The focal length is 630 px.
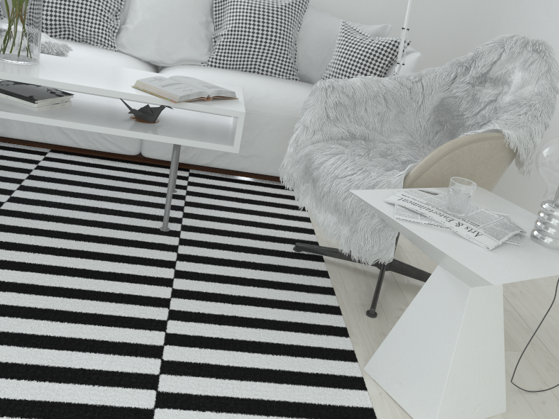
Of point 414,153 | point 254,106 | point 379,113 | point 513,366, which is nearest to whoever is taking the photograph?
point 513,366

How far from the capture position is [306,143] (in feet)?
7.46

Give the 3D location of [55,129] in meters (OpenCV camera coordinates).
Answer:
(-1.03, -0.37, 2.95)

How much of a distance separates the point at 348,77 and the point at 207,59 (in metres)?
0.76

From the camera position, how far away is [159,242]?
92.4 inches

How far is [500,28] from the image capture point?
142 inches

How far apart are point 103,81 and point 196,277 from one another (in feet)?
2.64

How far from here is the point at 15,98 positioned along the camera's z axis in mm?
2314

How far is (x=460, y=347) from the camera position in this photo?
1585mm

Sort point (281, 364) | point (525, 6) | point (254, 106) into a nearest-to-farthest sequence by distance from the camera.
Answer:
point (281, 364) → point (254, 106) → point (525, 6)

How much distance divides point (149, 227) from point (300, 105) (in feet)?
3.41

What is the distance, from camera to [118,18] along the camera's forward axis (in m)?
3.34

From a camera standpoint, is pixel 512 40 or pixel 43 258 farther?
pixel 512 40

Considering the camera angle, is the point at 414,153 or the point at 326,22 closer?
the point at 414,153

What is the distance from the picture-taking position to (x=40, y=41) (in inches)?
93.5

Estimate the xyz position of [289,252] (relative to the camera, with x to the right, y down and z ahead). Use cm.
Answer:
(4, 17, 247)

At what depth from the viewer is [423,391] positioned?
1.63 metres

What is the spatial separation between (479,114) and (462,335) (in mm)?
1031

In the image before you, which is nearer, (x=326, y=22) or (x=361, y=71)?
(x=361, y=71)

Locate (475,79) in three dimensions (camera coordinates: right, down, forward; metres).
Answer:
(0.75, -0.50, 2.36)

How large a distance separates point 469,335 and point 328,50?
2214 mm

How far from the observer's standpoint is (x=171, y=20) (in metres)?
3.30

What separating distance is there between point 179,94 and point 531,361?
1495mm
